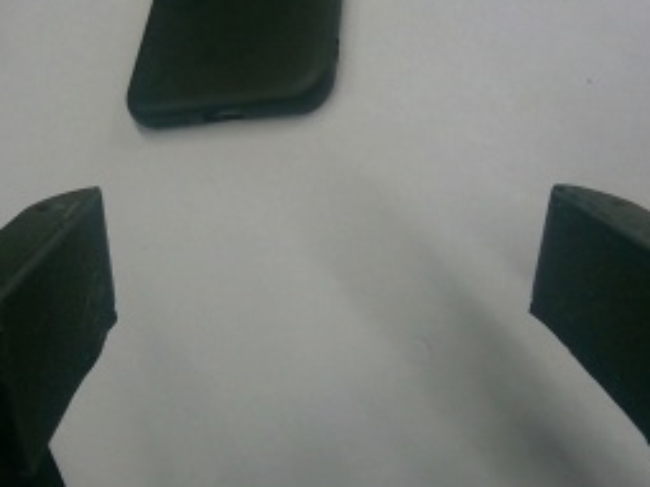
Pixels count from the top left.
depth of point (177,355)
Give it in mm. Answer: Looks like 160 millimeters.
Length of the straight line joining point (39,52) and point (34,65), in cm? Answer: My estimate is 0.7 centimeters.
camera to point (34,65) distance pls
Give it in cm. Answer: It's 23.4 centimeters away.
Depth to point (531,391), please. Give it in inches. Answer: Around 5.2 inches.
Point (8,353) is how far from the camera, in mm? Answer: That's 65 millimeters.
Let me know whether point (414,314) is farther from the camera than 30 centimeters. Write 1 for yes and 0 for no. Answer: 0
